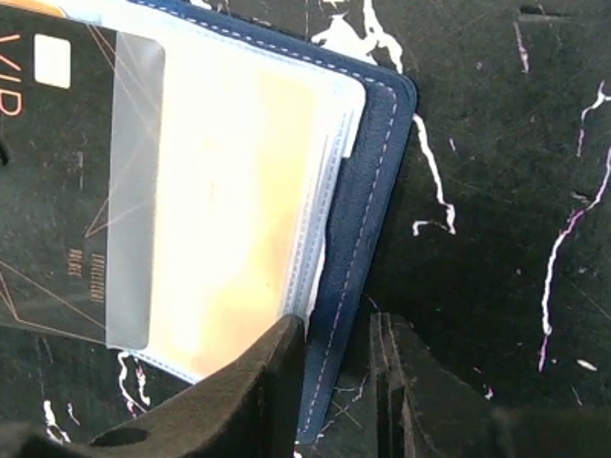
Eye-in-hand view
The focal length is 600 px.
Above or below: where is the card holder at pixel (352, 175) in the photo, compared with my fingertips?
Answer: above
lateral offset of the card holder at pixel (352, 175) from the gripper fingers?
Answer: 0.005 meters to the right
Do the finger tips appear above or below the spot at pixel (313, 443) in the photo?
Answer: above
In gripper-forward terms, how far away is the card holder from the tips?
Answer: 0.018 meters
